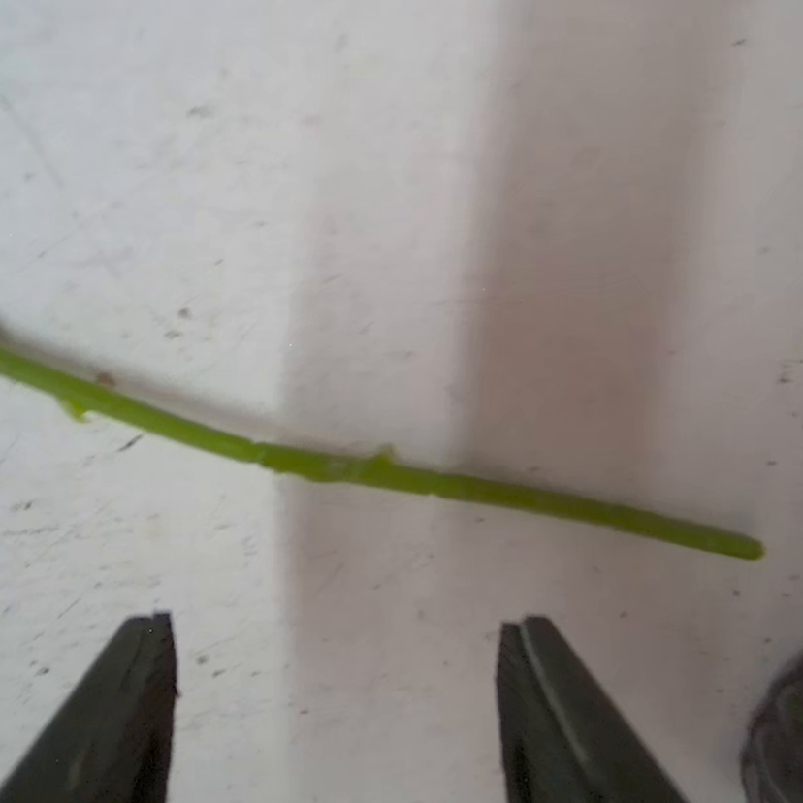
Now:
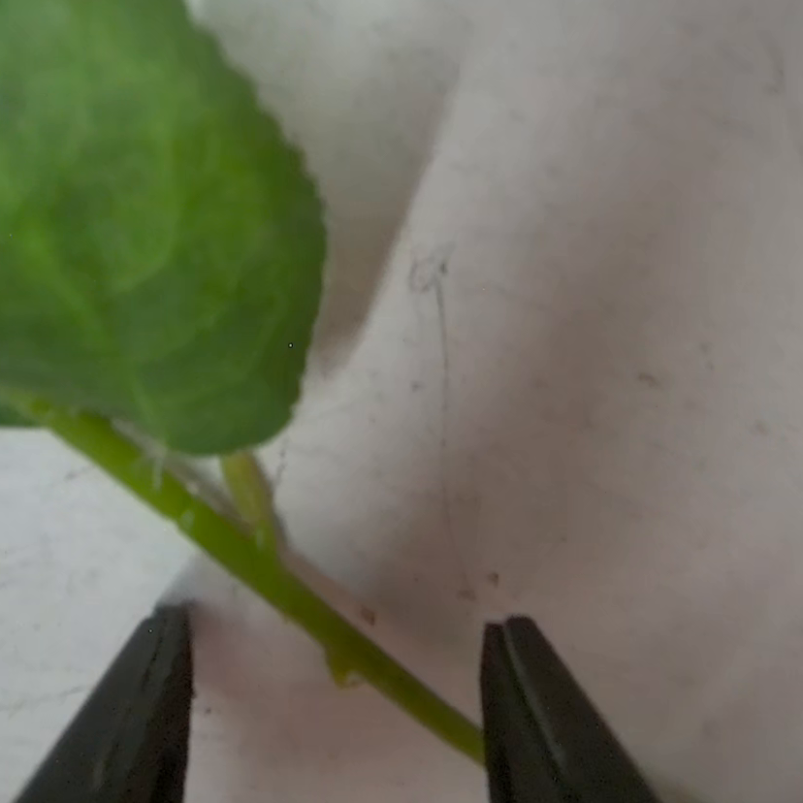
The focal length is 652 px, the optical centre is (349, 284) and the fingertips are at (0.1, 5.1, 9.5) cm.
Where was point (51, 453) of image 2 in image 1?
out of view
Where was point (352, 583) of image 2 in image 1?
[75, 353]
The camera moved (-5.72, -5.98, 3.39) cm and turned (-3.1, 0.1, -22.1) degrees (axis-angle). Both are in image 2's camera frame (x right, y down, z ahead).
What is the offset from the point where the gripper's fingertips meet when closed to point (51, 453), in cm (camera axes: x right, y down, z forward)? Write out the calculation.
In image 1: out of view, so can't triangulate
Depth by eye ≈ 8.5 cm
Right of the camera = (x − centre x) × depth ÷ focal length = (51 − 349) × 8.5 ÷ 652 = -3.9 cm
Down from the camera = (y − centre y) × depth ÷ focal length = (453 − 284) × 8.5 ÷ 652 = 2.2 cm
Offset = (right, down, depth) − fingertips = (-3.9, 2.2, 8.5) − (0.1, 5.1, 9.5) = (-4.0, -2.9, -1.0) cm
Between the fingers? no
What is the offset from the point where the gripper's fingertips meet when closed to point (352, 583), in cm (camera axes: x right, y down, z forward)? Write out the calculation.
In image 1: (75, 353)
Lens distortion: small
Without the rotation = (75, 353) rotated by (3.1, -0.1, 22.1) degrees = (75, 210)
Disparity in y = 210 − 583 = -373 px
Pixels from centre = 210 − 284 = -74 px
Depth = (focal length × move down − pixels from centre × move ahead) ÷ disparity = (652 × (-5.98) − (-74) × 3.39) ÷ (-373) = (-3898.96 − (-250.86)) ÷ (-373) = -3648.1 ÷ (-373) = 9.8 cm
Right of the camera ≈ 0.0 cm
Down from the camera ≈ 4.2 cm
Offset = (right, down, depth) − fingertips = (0.0, 4.2, 9.8) − (0.1, 5.1, 9.5) = (-0.1, -0.9, 0.3) cm
Between the fingers? maybe
